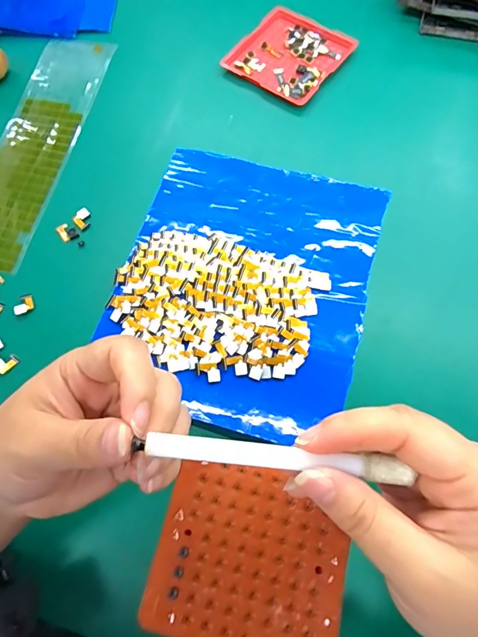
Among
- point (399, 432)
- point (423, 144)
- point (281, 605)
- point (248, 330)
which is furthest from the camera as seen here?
point (423, 144)

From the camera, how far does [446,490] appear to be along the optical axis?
15.5 centimetres

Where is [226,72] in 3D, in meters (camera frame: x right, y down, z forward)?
(-0.013, -0.249, 0.429)

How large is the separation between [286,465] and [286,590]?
0.080 m

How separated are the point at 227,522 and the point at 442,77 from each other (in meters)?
0.427

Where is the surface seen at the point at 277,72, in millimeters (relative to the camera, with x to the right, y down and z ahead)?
(38, -244, 420)

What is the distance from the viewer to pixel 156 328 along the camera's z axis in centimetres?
32.7

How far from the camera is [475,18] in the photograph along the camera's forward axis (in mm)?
410

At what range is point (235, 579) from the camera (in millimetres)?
199

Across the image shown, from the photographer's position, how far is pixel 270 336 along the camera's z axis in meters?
0.319

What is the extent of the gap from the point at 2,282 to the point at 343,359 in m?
0.283

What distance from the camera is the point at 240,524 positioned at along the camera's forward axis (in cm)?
20.9

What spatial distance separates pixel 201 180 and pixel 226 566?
30.4 centimetres

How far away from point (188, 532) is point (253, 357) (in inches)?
5.39

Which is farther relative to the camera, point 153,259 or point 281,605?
point 153,259

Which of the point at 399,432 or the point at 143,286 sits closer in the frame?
the point at 399,432

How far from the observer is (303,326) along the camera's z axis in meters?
0.324

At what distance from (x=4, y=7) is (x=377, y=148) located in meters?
0.433

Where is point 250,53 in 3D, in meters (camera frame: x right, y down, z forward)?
(0.012, -0.269, 0.430)

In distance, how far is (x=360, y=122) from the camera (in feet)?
1.269

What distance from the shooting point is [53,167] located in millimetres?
390

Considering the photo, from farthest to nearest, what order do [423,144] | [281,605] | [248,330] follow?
[423,144] → [248,330] → [281,605]
